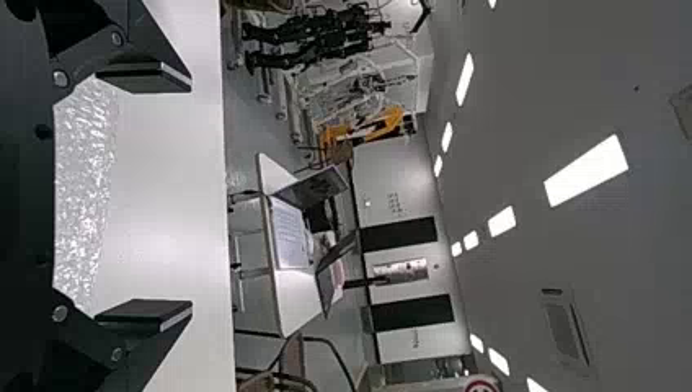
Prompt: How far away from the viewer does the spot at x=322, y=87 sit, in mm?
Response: 5147 millimetres

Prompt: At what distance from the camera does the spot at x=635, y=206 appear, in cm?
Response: 233 centimetres

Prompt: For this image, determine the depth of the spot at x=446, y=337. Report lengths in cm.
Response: 685 centimetres

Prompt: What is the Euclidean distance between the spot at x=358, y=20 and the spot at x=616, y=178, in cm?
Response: 236 centimetres

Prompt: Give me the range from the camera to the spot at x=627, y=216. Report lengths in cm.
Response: 241 centimetres

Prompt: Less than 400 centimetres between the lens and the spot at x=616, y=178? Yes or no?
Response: Yes

